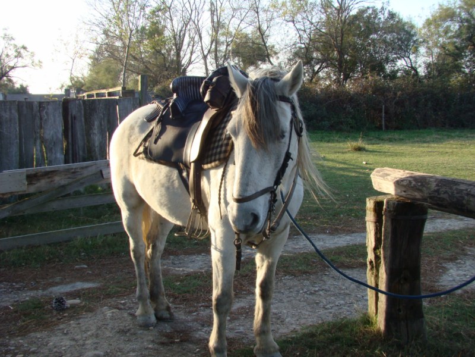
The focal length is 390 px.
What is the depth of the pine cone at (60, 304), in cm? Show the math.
Endpoints: (52, 305), (67, 305)
Actual size ≈ 15.4 cm
Size in the image = 67 - 52 = 15 px
Depth = focal length · actual size / size in the image = 390 · 15.4 / 15 = 400.4 cm
